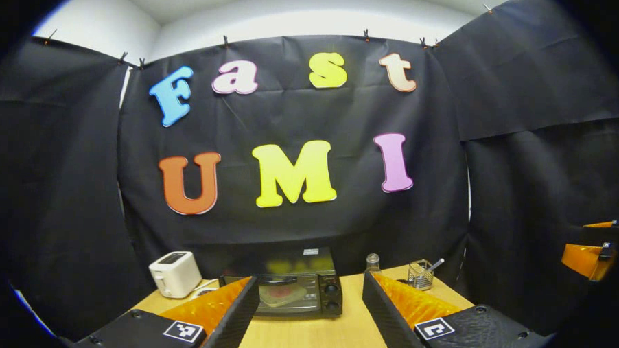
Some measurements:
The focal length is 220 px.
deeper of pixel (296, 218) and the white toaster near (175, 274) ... pixel (296, 218)
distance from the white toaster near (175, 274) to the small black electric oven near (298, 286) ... 43.2 cm
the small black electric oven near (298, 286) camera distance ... 50.1 cm
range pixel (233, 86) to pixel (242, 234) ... 73.9 cm
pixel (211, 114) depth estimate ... 87.1 cm
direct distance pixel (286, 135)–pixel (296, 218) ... 38.5 cm
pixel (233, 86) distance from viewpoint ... 88.4 cm
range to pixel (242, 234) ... 83.3 cm
